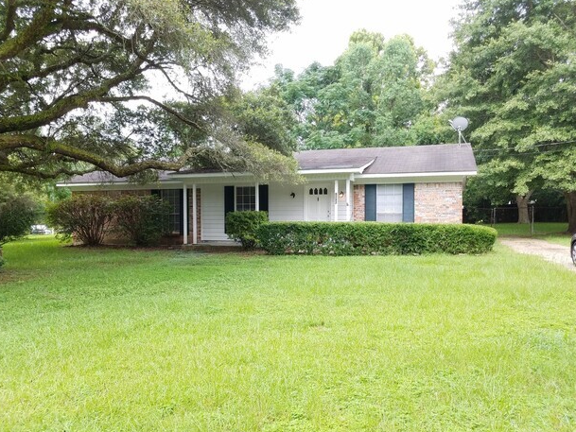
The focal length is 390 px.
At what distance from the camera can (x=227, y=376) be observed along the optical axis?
307 cm

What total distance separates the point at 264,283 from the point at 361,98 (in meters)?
24.0

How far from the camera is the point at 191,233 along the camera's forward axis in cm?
1637

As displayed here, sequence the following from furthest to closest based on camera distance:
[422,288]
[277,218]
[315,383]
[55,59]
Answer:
[277,218], [55,59], [422,288], [315,383]

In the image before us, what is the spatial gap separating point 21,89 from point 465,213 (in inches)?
1012

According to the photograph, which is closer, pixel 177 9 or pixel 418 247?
pixel 177 9

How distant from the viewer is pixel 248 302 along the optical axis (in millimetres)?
5584

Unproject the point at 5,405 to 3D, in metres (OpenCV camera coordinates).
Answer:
(-1.96, 1.31, 2.74)

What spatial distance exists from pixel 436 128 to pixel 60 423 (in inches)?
929

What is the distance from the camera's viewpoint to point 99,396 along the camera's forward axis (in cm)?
282

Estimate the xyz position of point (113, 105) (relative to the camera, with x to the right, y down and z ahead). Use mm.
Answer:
(-5090, -3237, 11585)

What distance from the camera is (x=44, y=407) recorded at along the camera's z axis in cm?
269

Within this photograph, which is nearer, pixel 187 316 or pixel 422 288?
pixel 187 316

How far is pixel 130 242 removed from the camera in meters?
15.7

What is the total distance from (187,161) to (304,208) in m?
5.35

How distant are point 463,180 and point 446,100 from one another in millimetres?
9694

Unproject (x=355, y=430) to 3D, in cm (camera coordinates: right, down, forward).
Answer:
(40, 129, 232)

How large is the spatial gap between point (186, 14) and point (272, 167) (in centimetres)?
400

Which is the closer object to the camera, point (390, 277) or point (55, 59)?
point (390, 277)

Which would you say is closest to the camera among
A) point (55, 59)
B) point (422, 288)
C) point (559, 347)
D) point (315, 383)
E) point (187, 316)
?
point (315, 383)

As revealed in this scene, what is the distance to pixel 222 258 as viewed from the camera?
11.0 m

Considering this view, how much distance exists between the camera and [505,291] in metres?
5.98

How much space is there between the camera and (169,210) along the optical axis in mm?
15694
